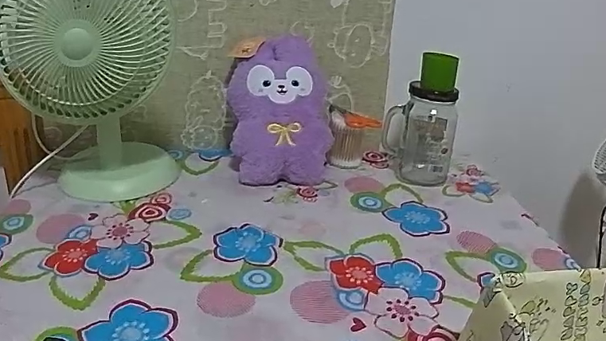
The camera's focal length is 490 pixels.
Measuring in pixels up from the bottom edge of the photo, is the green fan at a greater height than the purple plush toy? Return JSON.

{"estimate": "yes"}

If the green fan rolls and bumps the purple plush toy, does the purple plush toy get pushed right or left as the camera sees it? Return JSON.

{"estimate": "right"}

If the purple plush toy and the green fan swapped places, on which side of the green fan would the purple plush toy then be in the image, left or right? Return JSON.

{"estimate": "left"}

